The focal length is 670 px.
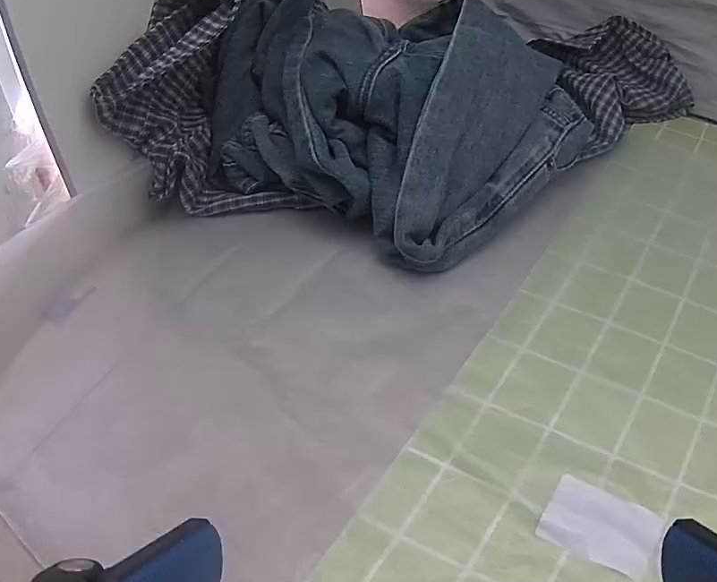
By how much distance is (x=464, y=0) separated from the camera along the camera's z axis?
1.848 ft

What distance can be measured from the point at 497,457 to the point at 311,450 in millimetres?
100

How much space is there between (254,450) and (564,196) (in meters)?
0.307

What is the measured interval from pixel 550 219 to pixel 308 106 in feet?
0.652

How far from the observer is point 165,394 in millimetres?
395

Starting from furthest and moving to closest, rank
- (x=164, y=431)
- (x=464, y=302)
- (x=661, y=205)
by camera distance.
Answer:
(x=661, y=205), (x=464, y=302), (x=164, y=431)

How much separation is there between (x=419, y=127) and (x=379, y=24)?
0.131 m

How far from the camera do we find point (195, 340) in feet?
1.400

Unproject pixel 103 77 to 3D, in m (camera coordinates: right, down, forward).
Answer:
(-0.192, -0.161, 0.456)

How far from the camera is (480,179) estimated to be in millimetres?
471

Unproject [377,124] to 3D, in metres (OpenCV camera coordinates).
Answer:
(0.012, -0.123, 0.483)

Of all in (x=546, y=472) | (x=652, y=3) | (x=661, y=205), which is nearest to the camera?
(x=546, y=472)

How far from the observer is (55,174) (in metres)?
0.468

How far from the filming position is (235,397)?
1.271 feet

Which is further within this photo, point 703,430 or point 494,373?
point 494,373

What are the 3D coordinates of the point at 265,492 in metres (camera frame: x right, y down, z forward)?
(-0.050, 0.104, 0.337)

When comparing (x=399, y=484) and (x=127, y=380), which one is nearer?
(x=399, y=484)

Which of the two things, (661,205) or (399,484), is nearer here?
(399,484)

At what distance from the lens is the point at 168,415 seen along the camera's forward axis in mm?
383

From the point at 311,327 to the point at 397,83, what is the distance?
19.2 cm

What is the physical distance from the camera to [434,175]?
0.453 meters

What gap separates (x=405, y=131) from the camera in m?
0.469

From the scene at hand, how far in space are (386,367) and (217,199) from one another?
0.226 meters
